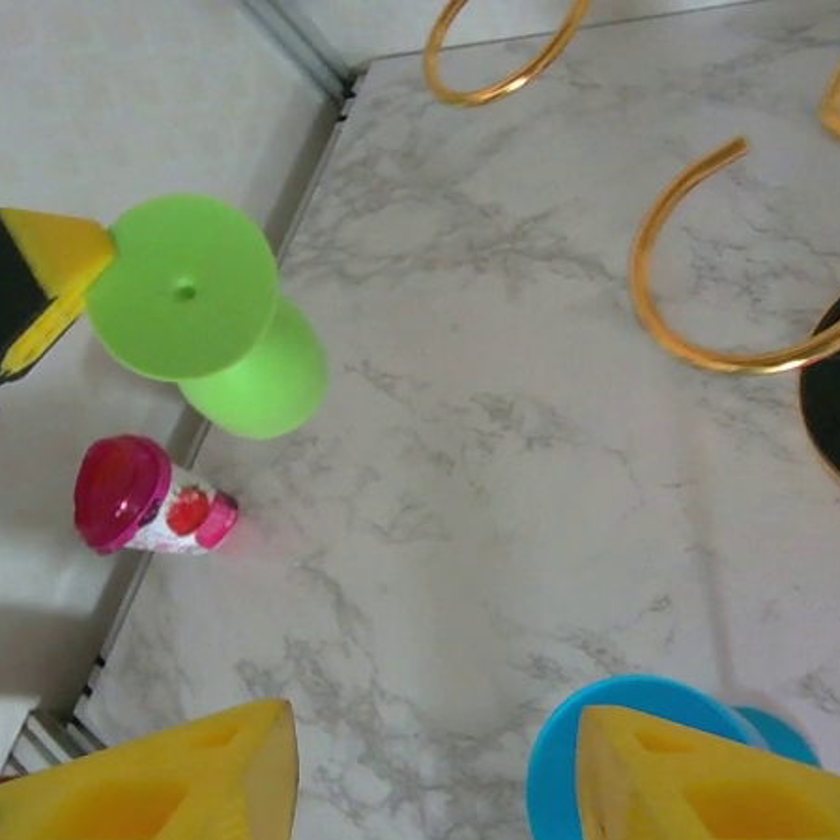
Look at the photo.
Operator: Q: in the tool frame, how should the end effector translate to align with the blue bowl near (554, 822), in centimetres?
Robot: right 4.1 cm, then down 15.3 cm
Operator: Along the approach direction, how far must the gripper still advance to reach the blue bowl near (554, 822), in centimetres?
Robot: 11.1 cm
